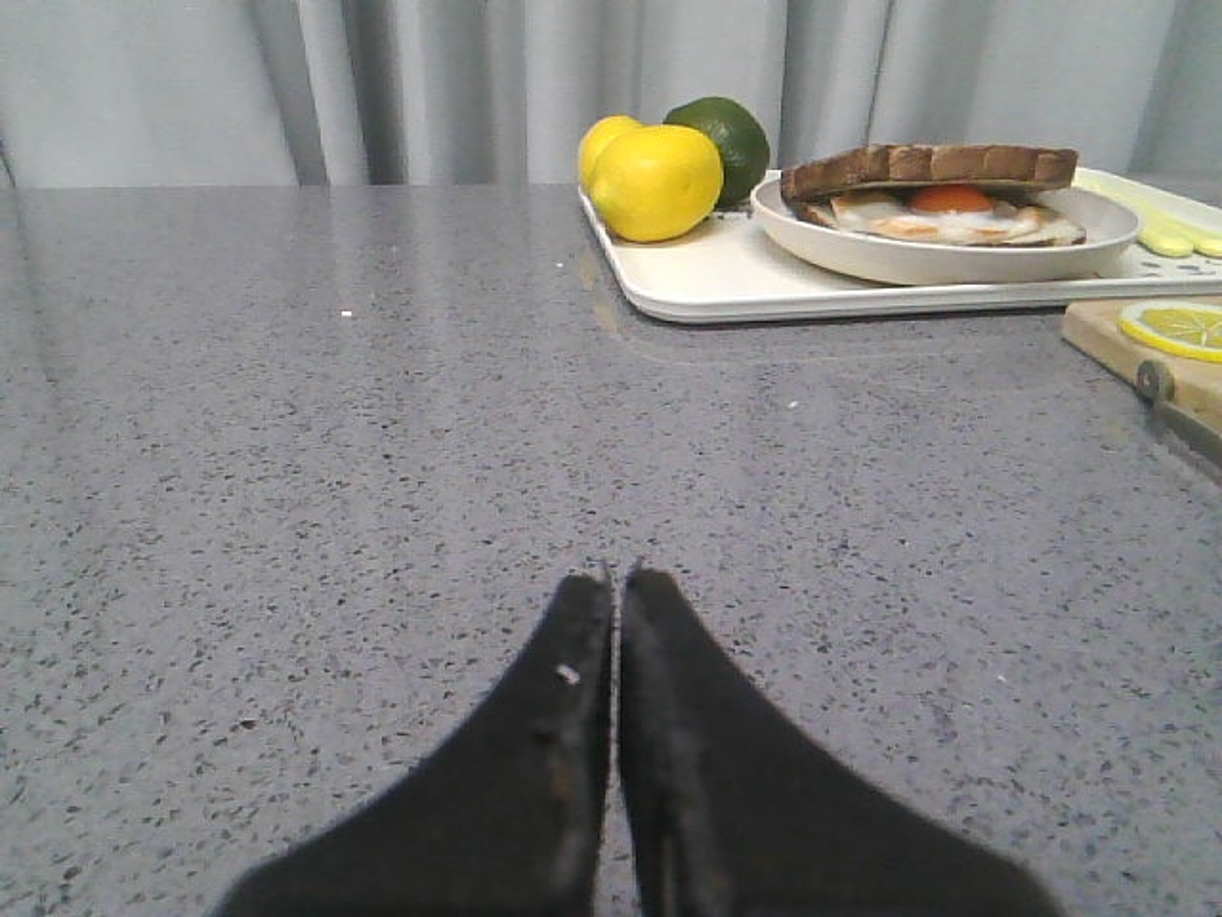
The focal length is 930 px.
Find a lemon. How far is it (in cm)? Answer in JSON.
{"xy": [655, 182], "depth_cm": 50.5}
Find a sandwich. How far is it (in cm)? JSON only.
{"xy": [909, 191], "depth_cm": 50.1}
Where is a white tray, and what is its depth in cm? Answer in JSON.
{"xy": [722, 272], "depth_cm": 48.9}
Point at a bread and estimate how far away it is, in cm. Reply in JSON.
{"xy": [881, 163], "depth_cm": 46.6}
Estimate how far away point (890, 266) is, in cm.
44.3
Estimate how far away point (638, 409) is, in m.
0.339
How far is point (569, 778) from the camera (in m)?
0.075
